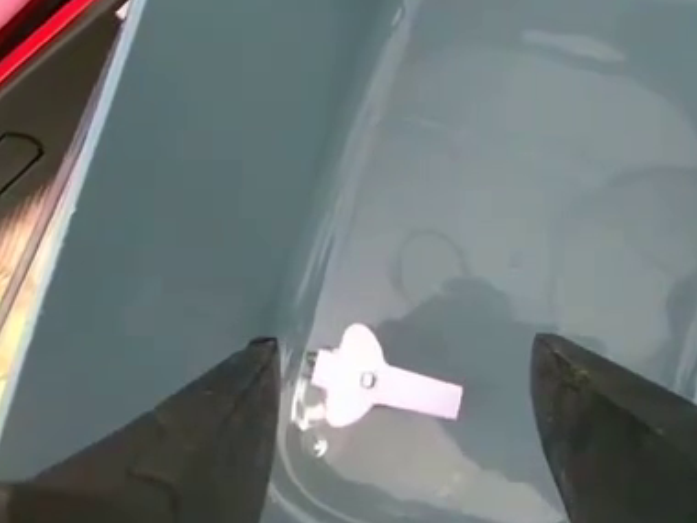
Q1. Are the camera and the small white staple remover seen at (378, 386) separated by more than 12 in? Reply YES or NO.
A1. NO

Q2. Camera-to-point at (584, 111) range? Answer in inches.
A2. approx. 8.5 in

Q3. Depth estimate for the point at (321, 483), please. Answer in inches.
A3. approx. 8.8 in

